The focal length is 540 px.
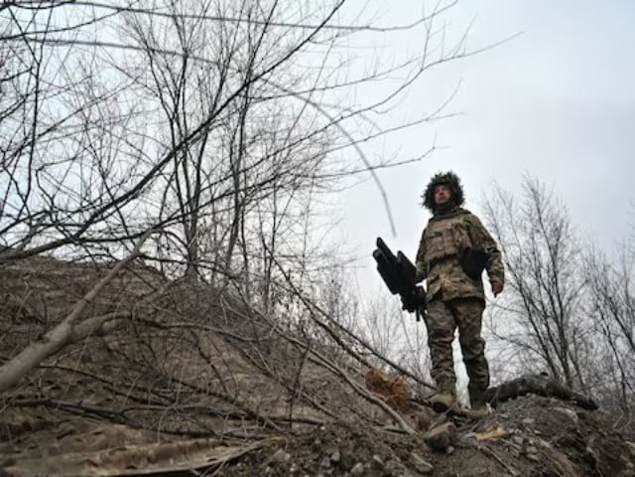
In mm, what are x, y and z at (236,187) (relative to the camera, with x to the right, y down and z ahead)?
(-447, -283, 2977)

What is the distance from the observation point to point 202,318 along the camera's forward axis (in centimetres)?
285

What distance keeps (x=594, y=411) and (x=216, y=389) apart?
2517mm

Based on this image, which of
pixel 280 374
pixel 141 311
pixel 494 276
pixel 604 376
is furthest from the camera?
pixel 604 376

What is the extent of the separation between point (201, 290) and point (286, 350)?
699mm

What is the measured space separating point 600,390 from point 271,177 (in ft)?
37.7

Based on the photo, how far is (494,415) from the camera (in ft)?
10.3

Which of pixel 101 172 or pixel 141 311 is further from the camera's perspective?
pixel 101 172

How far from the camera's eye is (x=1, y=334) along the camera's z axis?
2.55 m

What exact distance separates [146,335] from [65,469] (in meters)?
1.09

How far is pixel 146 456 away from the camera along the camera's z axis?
6.38ft

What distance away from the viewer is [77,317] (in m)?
2.16

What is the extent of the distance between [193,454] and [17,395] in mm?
818

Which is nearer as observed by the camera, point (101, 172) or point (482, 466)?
point (482, 466)

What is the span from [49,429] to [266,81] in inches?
70.5

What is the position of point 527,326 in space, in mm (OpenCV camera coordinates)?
(5557, 2325, 14250)

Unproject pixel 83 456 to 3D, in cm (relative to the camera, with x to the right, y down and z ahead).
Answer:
(-80, 74, 183)

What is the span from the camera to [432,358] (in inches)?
150

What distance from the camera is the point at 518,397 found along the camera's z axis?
137 inches

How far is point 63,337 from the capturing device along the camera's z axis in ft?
6.49

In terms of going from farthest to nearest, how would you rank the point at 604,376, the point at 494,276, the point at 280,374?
the point at 604,376 → the point at 494,276 → the point at 280,374

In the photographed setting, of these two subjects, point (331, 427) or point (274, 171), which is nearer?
point (331, 427)

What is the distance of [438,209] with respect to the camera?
435cm
